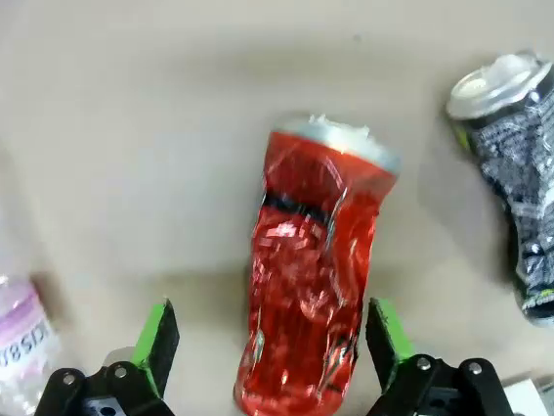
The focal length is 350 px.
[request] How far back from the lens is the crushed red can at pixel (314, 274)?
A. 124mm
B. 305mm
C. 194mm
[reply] A.
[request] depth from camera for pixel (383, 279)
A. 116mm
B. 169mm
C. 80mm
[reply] B.
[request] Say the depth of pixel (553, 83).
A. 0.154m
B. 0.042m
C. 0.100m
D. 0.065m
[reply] C.
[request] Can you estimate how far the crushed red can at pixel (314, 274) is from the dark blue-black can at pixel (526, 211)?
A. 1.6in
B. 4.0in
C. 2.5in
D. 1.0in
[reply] B.
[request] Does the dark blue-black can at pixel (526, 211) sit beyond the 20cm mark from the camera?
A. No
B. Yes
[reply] A.
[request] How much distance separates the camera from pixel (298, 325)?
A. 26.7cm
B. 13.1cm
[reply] B.
